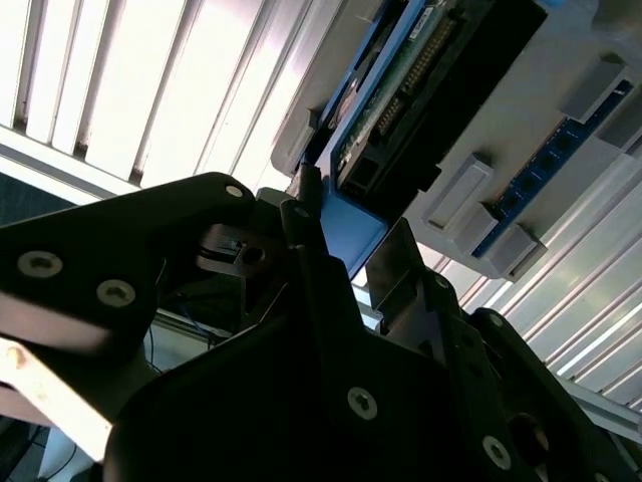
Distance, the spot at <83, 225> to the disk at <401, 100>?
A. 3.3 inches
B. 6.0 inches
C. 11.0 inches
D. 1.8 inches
A. 3.3 inches

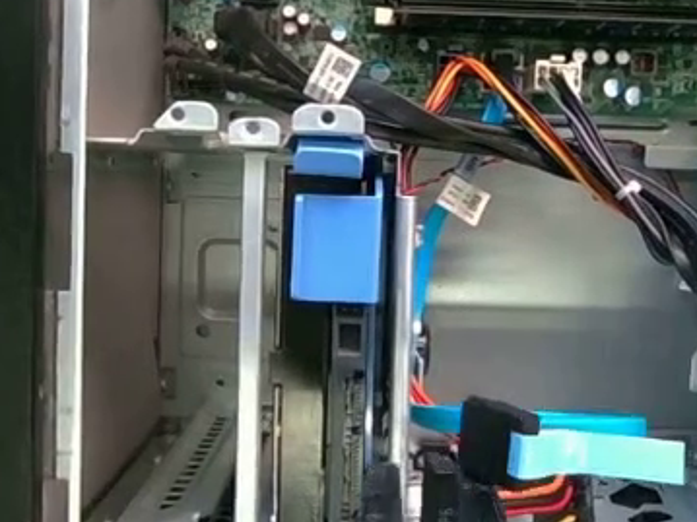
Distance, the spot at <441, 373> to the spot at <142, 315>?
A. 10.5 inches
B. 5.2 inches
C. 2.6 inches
B. 5.2 inches

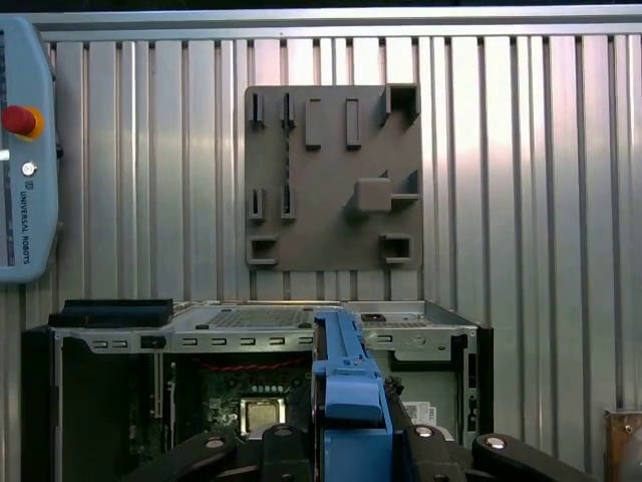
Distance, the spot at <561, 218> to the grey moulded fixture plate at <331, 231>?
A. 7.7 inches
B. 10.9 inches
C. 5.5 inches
B. 10.9 inches

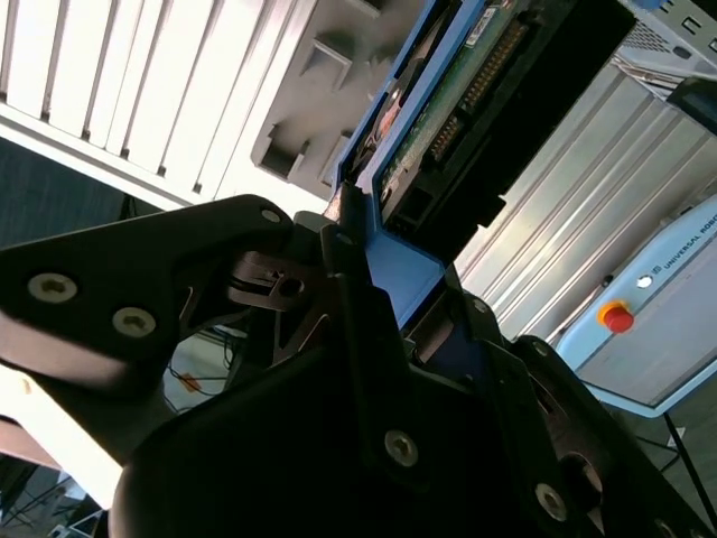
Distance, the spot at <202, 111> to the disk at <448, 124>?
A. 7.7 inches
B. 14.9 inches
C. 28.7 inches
B. 14.9 inches

